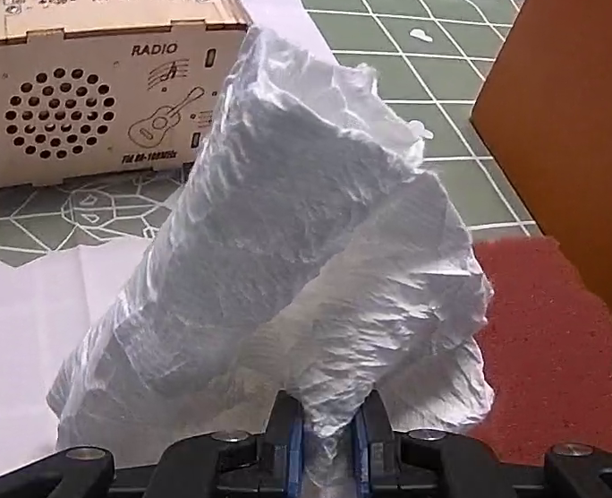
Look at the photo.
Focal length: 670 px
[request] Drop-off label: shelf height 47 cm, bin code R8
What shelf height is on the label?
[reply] The shelf height on the label is 47 cm.
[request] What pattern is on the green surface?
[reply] White grid lines
[request] What distance is the red sponge at pixel (556,339) from the camera at (millimetres)?
[reply] The depth is 226 millimetres.
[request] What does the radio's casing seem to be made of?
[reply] It seems to be made of light-coloured wood.
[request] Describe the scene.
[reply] A gripper holds a crumpled, thin white sheet upright in the foreground. Behind it are a box-shaped radio with a guitar picture and a green surface with white lines. A rough red pad and an orange-brown object are on the right.
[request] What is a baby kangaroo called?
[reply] A joey
